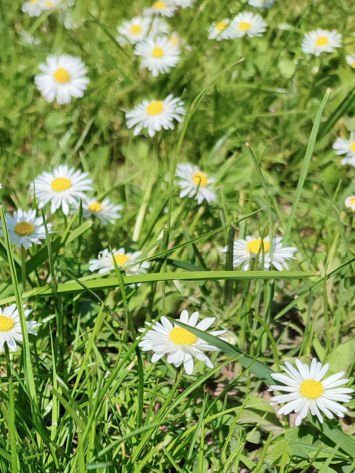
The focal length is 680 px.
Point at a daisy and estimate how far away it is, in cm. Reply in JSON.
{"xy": [180, 340], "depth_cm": 18.2}
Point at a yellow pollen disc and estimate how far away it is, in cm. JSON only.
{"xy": [182, 336], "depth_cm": 18.2}
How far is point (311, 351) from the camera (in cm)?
21.4
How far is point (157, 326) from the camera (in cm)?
18.9
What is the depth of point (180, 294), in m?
0.227
